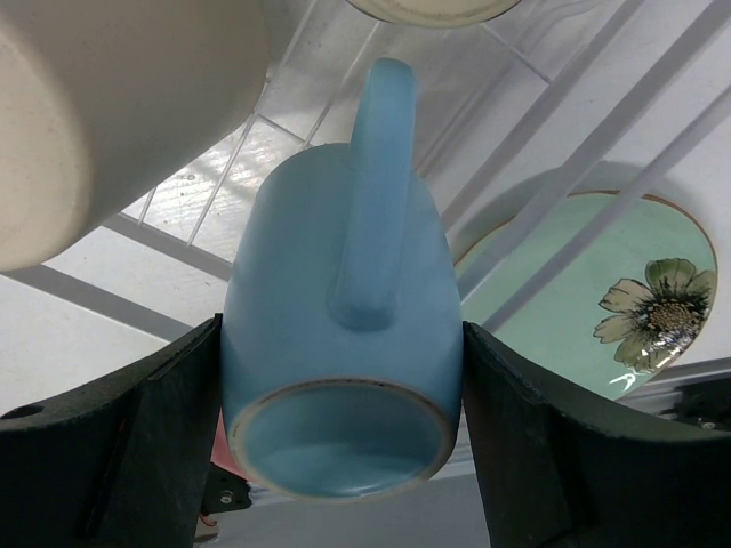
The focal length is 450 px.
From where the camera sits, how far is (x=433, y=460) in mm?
116

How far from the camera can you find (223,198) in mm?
274

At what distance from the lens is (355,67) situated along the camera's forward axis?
9.23 inches

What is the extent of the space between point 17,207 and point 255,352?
0.056 meters

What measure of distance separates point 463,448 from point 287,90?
0.341 metres

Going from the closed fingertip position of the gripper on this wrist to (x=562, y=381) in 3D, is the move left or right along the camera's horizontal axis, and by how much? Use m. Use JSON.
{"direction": "right", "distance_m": 0.048}

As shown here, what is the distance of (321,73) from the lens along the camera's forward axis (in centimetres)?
23.6

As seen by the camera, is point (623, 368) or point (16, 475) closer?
point (16, 475)

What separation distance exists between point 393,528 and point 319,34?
0.487 metres

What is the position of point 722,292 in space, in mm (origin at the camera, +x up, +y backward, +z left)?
(-12, -326, -264)

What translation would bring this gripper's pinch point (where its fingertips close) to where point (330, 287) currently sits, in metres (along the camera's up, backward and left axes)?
(0.015, 0.042, 0.002)

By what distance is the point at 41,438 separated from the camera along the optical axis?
61 mm

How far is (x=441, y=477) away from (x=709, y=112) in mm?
369

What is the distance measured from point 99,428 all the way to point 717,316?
1.350 ft

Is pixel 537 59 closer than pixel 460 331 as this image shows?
No

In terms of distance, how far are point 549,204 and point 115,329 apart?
0.308 m

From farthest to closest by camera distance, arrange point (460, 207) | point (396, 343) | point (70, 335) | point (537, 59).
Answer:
point (70, 335), point (460, 207), point (537, 59), point (396, 343)

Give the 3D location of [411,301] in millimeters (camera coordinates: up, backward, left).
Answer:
(-6, -112, -12)

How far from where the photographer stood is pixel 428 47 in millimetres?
230

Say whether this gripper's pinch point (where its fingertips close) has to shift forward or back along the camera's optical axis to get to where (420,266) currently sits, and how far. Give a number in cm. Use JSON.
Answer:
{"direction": "back", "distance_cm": 2.9}

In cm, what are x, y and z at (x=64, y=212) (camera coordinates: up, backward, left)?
(1.3, -8.9, 6.0)

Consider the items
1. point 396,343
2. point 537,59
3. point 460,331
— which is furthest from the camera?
point 537,59

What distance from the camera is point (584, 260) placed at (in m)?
0.303

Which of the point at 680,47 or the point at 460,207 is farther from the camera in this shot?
the point at 460,207

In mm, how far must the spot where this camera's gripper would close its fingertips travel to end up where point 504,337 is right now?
225

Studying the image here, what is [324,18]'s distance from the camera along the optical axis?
221 mm

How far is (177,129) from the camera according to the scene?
0.117 m
